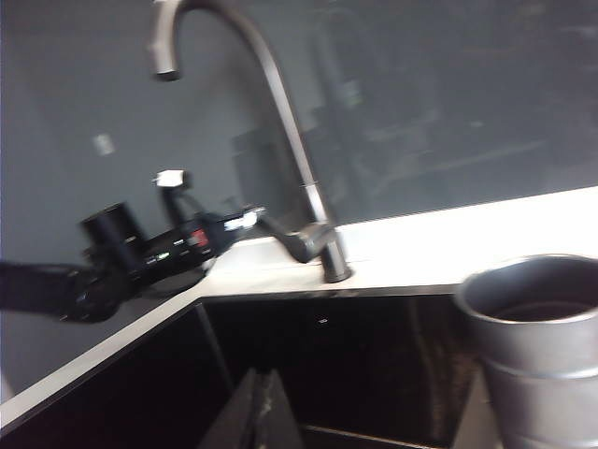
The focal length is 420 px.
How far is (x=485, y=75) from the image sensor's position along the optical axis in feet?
1.65

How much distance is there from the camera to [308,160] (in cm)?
58.2

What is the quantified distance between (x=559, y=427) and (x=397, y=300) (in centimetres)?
27.7

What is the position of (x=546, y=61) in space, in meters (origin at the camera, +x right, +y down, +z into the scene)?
(0.266, -0.178, 0.469)

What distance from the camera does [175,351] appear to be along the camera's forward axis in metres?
0.63

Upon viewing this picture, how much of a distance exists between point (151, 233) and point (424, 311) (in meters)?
0.63

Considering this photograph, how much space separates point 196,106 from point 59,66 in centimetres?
36.1

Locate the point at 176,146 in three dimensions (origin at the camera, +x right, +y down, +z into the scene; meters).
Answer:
(-0.236, -0.141, 0.783)

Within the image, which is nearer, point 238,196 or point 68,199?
point 238,196

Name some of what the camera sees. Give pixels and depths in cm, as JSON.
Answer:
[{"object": "sink", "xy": [355, 366], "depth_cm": 51.9}, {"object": "mug", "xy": [537, 346], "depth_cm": 18.3}, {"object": "faucet spout", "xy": [166, 56], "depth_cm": 48.5}]

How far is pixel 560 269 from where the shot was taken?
0.23 m

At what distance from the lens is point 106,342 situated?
2.088ft

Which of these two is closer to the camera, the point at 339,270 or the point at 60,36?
the point at 339,270

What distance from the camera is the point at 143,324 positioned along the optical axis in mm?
670

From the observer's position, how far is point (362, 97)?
0.58 meters

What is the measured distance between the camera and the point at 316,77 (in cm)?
60.3

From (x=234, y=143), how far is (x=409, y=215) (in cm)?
31.4
